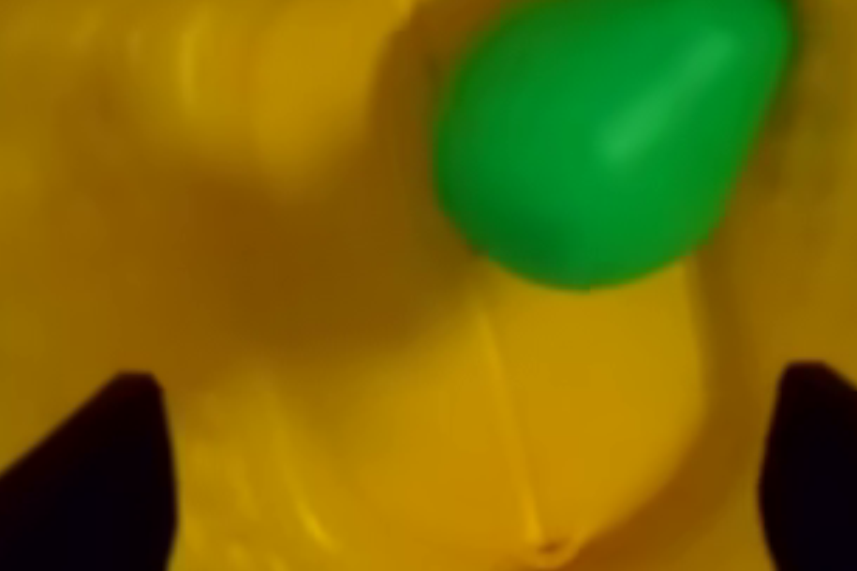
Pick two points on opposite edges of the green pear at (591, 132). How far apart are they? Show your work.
True size ~ 6.9 cm
Endpoints: (434, 175), (782, 81)
Size in the image = sqrt((782 - 434)**2 + (175 - 81)**2) = 360 px
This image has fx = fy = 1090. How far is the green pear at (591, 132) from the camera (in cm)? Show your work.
Depth = focal length * true size / size in the image = 1090 * 6.9 / 360 = 20.9 cm
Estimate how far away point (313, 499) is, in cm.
26.7
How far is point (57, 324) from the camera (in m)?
0.216
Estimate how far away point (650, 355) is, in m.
0.264
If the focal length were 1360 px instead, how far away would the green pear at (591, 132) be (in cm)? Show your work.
Depth = focal length * true size / size in the image = 1360 * 6.9 / 360 = 26.1 cm
